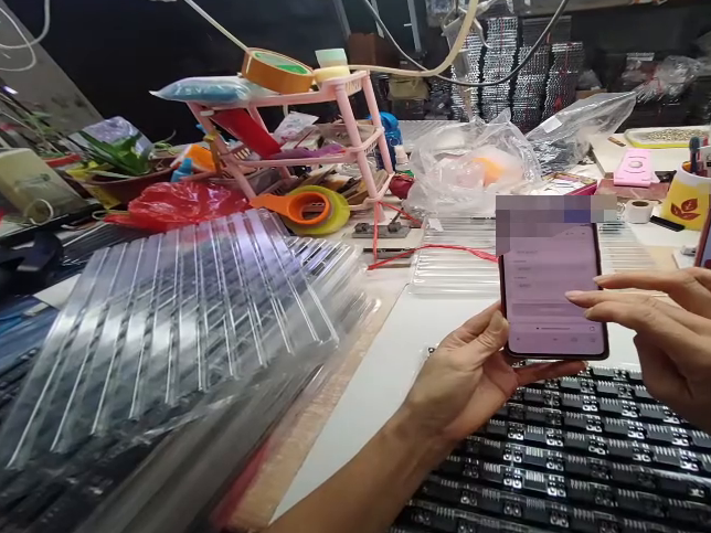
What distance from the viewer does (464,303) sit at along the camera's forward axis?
43.8 centimetres

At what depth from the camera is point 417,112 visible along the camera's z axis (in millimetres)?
3177

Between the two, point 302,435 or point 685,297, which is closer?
point 685,297

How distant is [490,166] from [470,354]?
0.540 meters

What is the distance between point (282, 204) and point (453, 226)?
332 mm

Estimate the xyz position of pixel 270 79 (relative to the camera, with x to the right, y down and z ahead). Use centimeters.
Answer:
(-12.5, -37.2, 50.8)

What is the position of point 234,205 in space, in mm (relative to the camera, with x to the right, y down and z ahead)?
(-242, -171, 769)

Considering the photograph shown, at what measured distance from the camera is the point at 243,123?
2.003 feet

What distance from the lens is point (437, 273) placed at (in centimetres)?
48.6

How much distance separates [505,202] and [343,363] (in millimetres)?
309

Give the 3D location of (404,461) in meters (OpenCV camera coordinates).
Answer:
(0.036, 0.170, 0.252)

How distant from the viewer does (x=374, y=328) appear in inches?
18.30

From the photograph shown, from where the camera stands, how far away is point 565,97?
2.355 meters

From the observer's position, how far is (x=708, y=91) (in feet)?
5.024

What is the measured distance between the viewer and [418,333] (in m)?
0.430

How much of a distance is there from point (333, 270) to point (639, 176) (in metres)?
0.670

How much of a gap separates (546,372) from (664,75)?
2792 millimetres

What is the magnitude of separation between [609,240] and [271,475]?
1.826ft

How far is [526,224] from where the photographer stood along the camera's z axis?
0.257m
